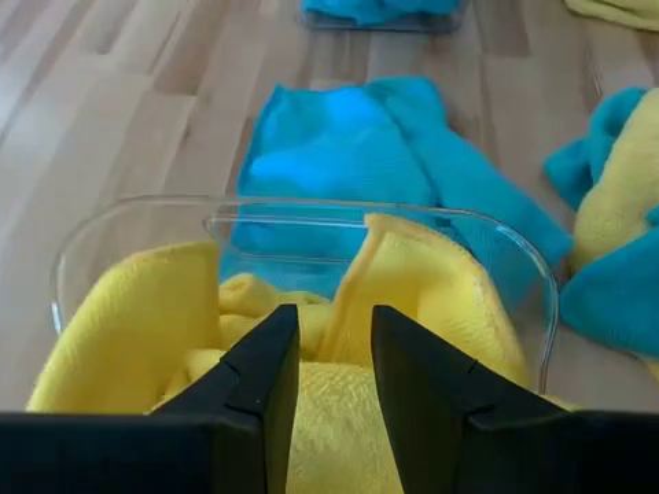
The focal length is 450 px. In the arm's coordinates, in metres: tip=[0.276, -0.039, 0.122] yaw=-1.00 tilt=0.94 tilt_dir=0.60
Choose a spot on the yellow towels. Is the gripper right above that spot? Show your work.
Yellow towels: pixel (408, 297)
Going straight down, the gripper lands at: (336, 378)
Error right in the image: about 0.028 m
Error up in the image: about 0.033 m
Image right, in the arm's axes = (cos(yaw), sin(yaw)) = (cos(-1.00), sin(-1.00)) = (0.540, -0.841)
Image up, in the arm's axes = (-sin(yaw), cos(yaw)) = (0.841, 0.540)
Move = error right * image right + error up * image up = 0.028 * (0.540, -0.841) + 0.033 * (0.841, 0.540) = (0.043, -0.006) m
Goal = tip + move = (0.276, -0.039) + (0.043, -0.006) = (0.319, -0.045) m
Distance to move = sqrt(0.043^2 + (-0.006)^2) = 0.043 m
Lined up (within 0.02 m)? 0.043 >= 0.02, so no
